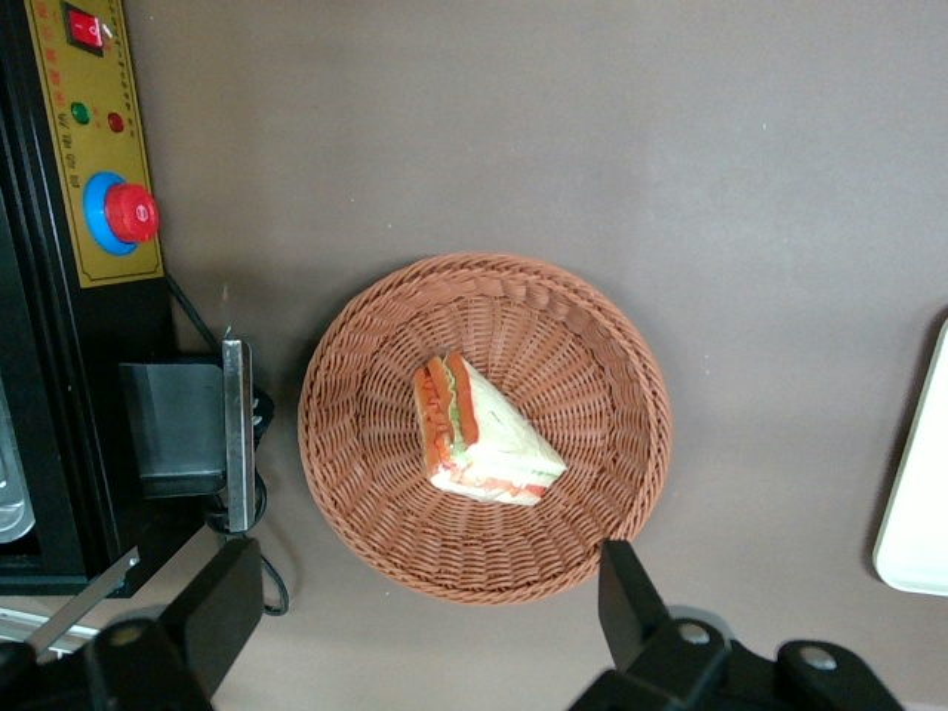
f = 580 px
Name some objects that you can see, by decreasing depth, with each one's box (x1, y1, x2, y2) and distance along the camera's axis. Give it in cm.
1. brown wicker basket: [299, 253, 671, 604], 47.2 cm
2. wrapped sandwich: [413, 353, 567, 505], 36.8 cm

